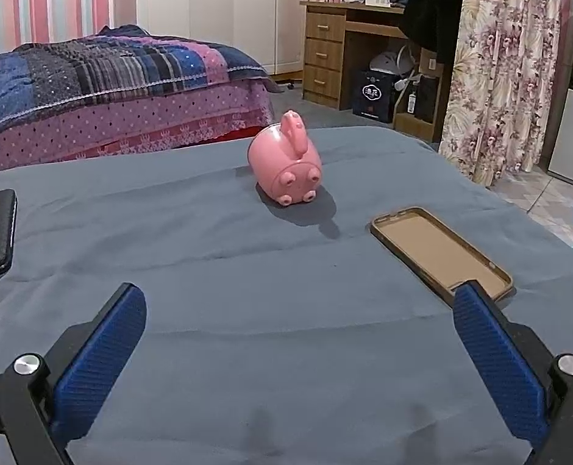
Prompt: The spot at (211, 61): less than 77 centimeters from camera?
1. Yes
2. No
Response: 2

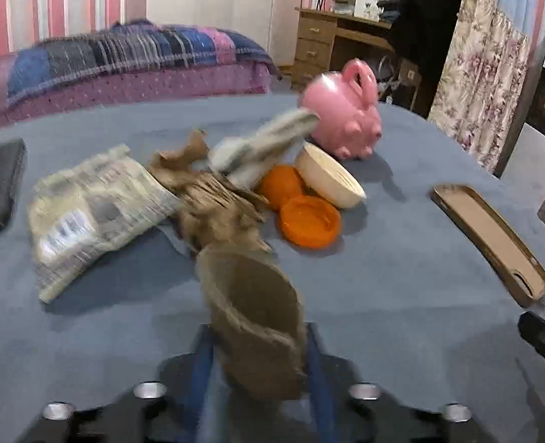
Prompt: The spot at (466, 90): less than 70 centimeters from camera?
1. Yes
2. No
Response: 2

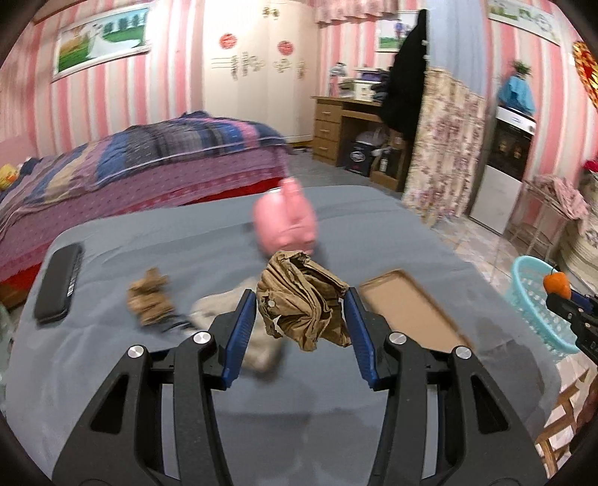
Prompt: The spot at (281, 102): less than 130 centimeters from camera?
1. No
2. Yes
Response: 1

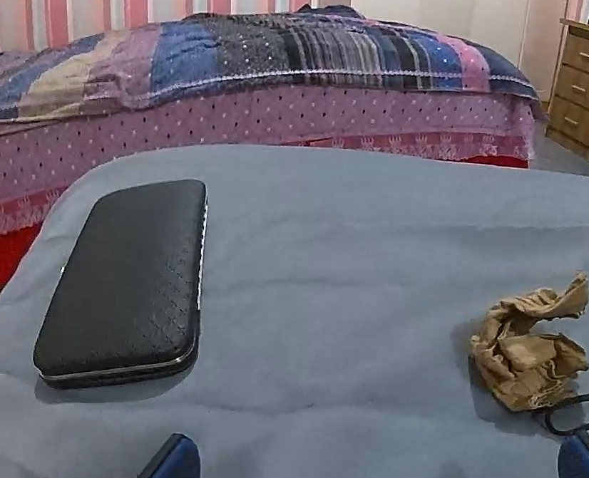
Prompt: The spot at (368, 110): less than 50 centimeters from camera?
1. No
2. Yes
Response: 1

